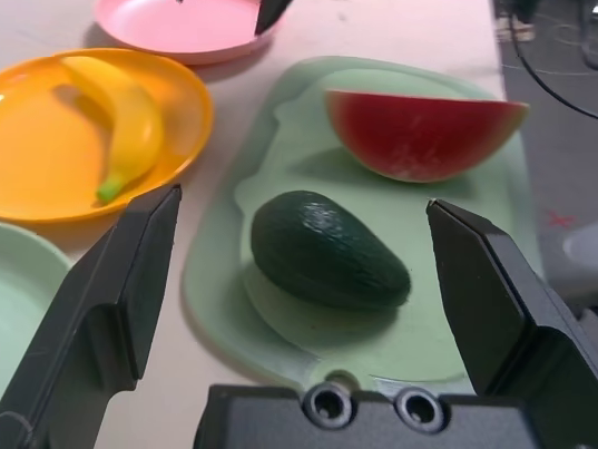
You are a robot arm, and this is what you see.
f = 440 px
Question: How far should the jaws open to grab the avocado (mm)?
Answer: roughly 50 mm

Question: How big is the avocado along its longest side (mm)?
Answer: roughly 87 mm

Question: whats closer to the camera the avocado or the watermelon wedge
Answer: the avocado

